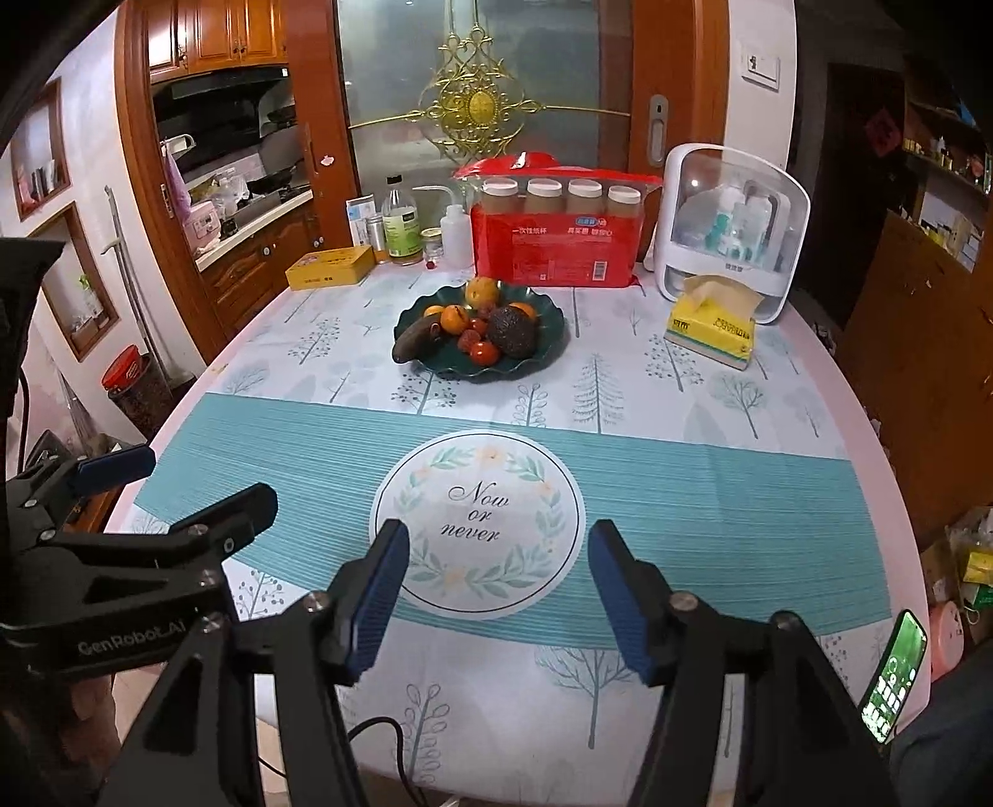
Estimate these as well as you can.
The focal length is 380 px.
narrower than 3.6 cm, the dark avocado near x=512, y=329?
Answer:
no
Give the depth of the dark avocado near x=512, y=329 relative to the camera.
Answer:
~45.7 cm
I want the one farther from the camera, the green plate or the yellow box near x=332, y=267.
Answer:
the yellow box
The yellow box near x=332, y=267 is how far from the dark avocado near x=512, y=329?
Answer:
~45.3 cm
